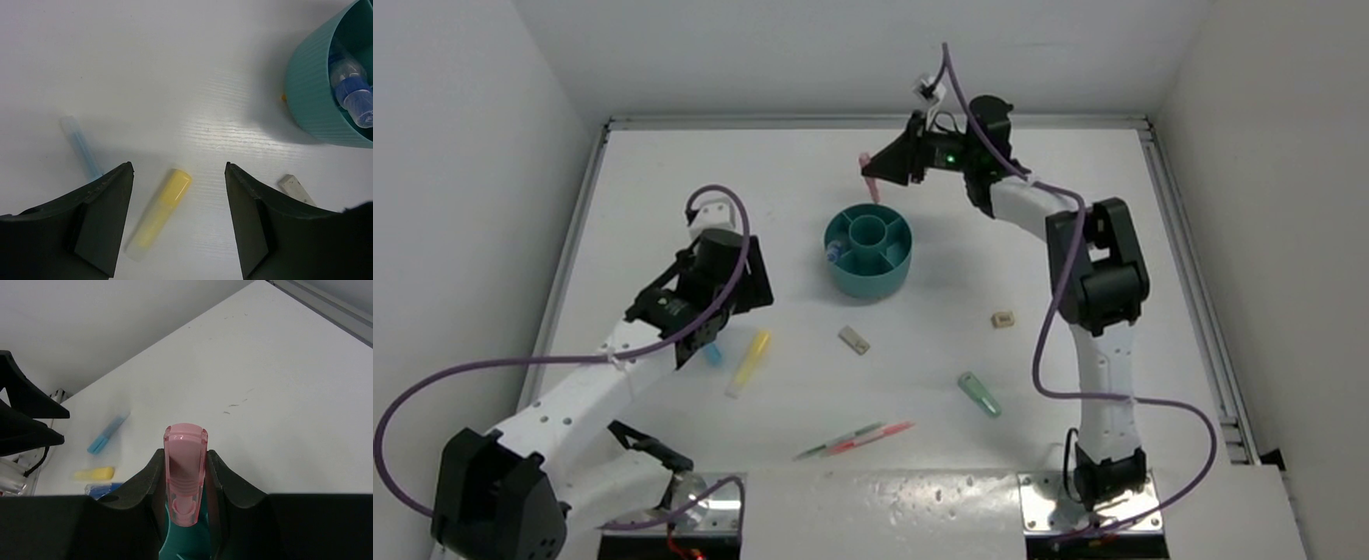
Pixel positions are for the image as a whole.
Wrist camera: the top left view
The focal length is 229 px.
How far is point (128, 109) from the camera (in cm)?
27.2
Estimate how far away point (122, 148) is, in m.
0.271
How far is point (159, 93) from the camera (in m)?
0.276
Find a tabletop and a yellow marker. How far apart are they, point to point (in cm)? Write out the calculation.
Tabletop: at (175, 70), depth ≈ 27.8 cm
Yellow marker: at (158, 213), depth ≈ 26.4 cm
Offset across the image ≈ 17.0 cm
Depth offset = 27.8 − 26.4 = 1.4 cm
Total distance = √(offset across the image² + depth offset²) = √(17.0² + 1.4²) = 17.1 cm
